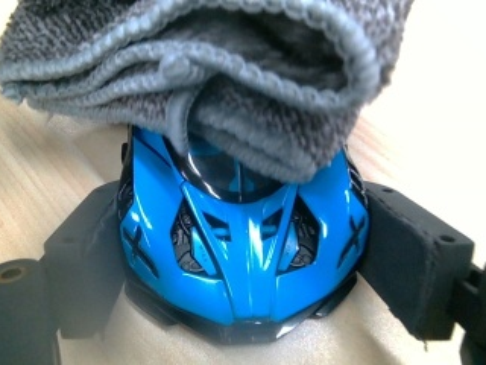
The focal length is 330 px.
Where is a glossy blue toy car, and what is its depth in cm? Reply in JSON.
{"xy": [243, 244], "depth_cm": 7.3}
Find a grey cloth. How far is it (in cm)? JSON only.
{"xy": [257, 73], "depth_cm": 6.3}
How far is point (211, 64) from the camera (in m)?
0.07
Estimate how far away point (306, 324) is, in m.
0.10
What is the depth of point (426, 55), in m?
0.15
